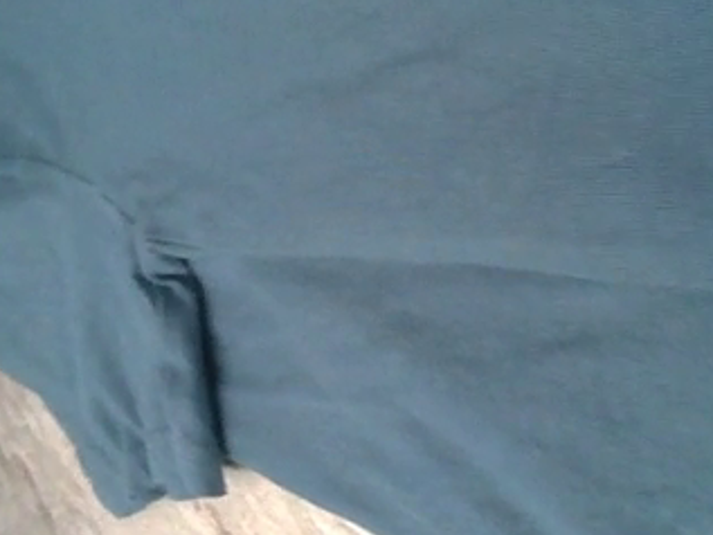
Does the point at (635, 7) appear deeper in the image than the point at (129, 279)? Write 1 for yes and 0 for no.
Answer:
0
Depth of the point at (696, 513) from the viewer?
Answer:
Approx. 172 millimetres.
Is the point at (5, 394) further back in the scene than the point at (293, 167)? Write 1 for yes and 0 for no.
Answer:
1
